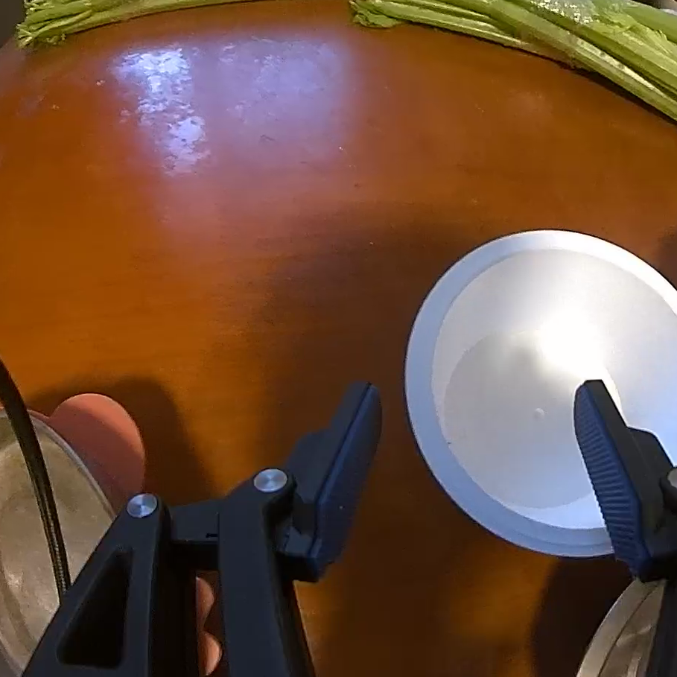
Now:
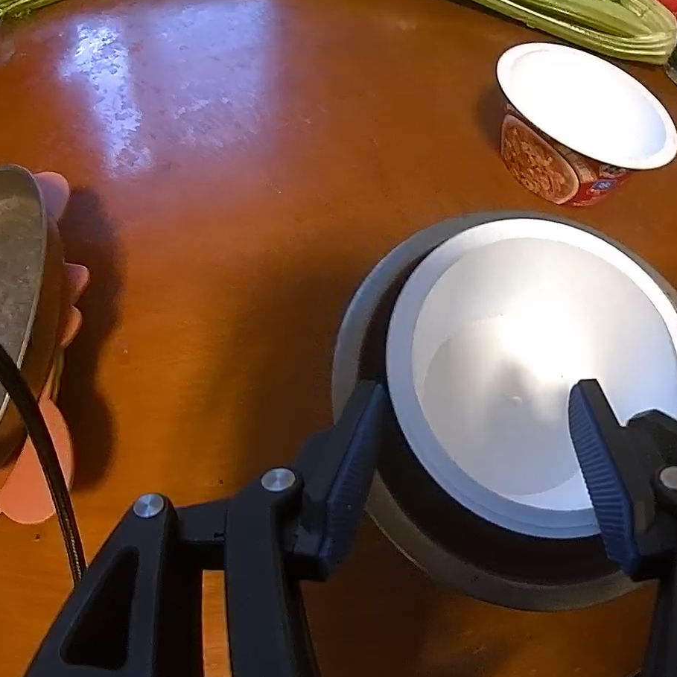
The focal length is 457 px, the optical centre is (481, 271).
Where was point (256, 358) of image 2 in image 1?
[432, 643]
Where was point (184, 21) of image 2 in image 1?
[263, 88]
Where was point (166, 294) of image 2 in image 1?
hidden
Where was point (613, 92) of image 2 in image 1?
out of view
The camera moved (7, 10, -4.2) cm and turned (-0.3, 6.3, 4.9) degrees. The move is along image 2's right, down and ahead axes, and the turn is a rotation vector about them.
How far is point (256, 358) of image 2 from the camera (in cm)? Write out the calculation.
Match in image 1: (432, 643)
Lens distortion: too large to triangulate
Estimated depth ≈ 16.4 cm
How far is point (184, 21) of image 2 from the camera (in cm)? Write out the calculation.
Match in image 1: (263, 88)
Lens distortion: too large to triangulate
Estimated depth ≈ 27.2 cm
